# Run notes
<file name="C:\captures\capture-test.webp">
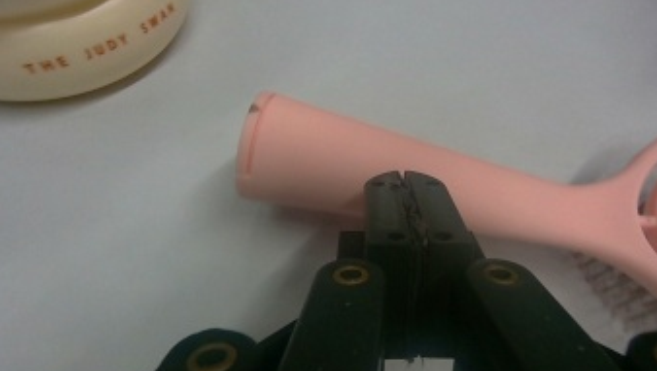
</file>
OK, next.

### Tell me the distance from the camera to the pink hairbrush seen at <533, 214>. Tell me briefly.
Roughly 4.3 inches.

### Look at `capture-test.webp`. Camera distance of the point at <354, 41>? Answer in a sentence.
I'd say 7.2 inches.

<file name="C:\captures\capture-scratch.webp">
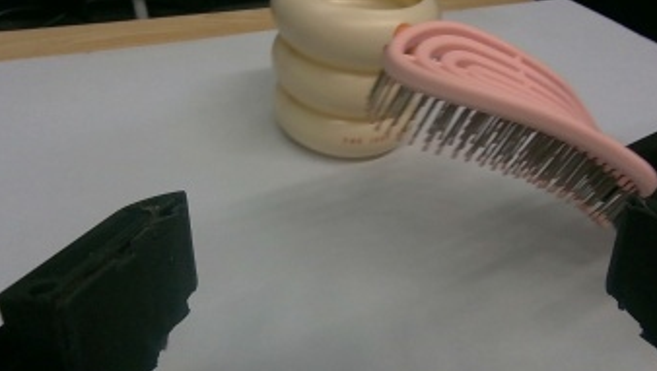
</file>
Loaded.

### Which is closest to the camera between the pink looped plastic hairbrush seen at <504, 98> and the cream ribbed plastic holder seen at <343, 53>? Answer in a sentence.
I'd say the pink looped plastic hairbrush.

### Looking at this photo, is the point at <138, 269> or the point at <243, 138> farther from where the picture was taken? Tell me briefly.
Probably the point at <243, 138>.

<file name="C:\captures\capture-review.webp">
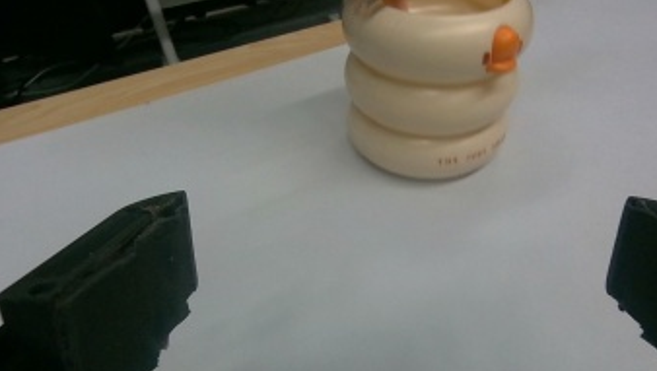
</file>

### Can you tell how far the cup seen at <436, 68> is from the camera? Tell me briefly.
Approximately 8.0 inches.

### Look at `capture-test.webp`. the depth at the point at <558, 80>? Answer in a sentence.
The camera is 6.8 inches from the point at <558, 80>.

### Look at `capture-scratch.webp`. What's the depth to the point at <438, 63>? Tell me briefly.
Approximately 5.7 inches.

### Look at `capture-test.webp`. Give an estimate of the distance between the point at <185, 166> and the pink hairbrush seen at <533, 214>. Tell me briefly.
Roughly 4.3 inches in a straight line.

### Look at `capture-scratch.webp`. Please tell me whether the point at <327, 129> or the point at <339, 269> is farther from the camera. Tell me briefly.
The point at <327, 129>.

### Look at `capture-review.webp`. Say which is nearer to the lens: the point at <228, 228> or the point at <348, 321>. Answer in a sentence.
It looks like the point at <348, 321> is nearer.

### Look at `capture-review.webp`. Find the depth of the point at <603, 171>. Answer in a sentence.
I'd say 9.9 inches.

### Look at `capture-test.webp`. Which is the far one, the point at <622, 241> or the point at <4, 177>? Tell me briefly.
The point at <4, 177>, I'd say.

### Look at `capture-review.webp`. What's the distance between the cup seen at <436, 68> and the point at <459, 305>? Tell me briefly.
Approximately 4.5 inches.

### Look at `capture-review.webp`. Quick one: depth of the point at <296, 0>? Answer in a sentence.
It's 85.3 inches away.

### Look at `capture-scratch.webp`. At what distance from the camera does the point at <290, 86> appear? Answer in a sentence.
I'd say 10.4 inches.

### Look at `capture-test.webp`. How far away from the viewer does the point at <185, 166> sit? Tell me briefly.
Somewhere near 5.7 inches.

